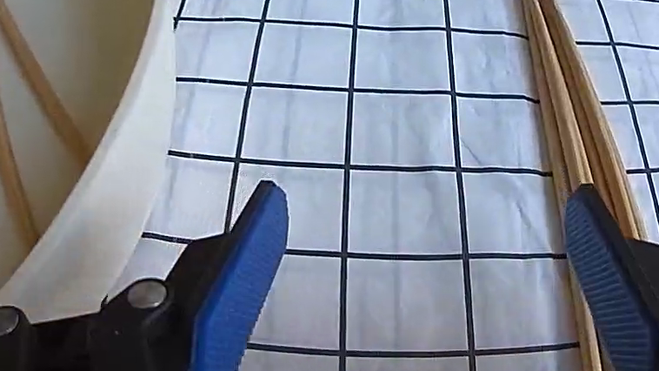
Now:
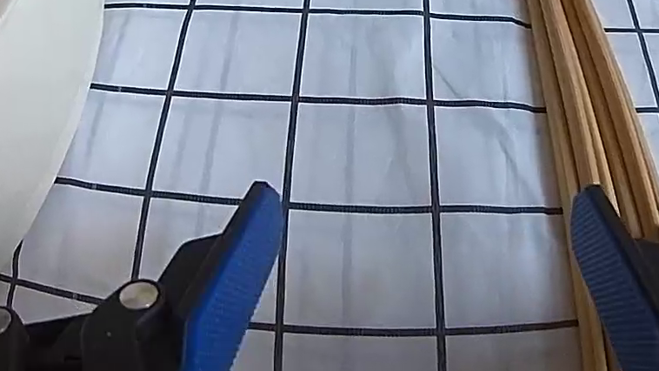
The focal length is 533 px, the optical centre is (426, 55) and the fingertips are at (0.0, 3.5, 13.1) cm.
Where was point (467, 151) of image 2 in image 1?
[490, 209]
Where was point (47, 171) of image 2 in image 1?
[139, 228]
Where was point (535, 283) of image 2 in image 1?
[546, 314]
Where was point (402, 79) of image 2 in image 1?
[436, 150]
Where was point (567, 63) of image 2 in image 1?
[569, 132]
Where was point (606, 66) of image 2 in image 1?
[602, 135]
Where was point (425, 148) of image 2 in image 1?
[455, 207]
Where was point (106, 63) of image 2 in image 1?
[177, 132]
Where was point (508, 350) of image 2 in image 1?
[525, 367]
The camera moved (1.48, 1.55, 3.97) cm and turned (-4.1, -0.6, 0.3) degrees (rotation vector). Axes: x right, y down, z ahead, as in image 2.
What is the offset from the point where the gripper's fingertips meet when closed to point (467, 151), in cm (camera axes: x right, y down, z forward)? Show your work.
Match in image 1: (490, 209)
Lens distortion: small
With the camera's turn undone = (490, 209) rotated by (4.1, 0.6, -0.3) degrees = (495, 168)
Parallax in x = 495 - 467 = 28 px
Pixels from centre = 495 - 426 = 69 px
Depth = (focal length * move right - pixels from centre * move ahead) / parallax = (533 * 1.48 - 69 * 3.97) / 28 = (788.84 - 273.93) / 28 = 514.91 / 28 = 18.4 cm
Right of the camera = (x - centre x) * depth / focal length = (467 - 426) * 18.4 / 533 = 1.4 cm
Down from the camera = (y - centre y) * depth / focal length = (151 - 55) * 18.4 / 533 = 3.3 cm
Offset = (right, down, depth) - fingertips = (1.4, 3.3, 18.4) - (0.0, 3.5, 13.1) = (1.4, -0.2, 5.3) cm
Would the fingertips close on that exact spot? no
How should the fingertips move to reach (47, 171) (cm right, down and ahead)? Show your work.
Match in image 1: (139, 228)
Lens distortion: too large to triangulate
Depth by eye: about 13.2 cm
Right of the camera: about -11.8 cm
Down from the camera: about 3.6 cm
Offset = (right, down, depth) - fingertips = (-11.8, 3.6, 13.2) - (0.0, 3.5, 13.1) = (-11.8, 0.1, 0.1) cm
Would the fingertips close on that exact spot? no
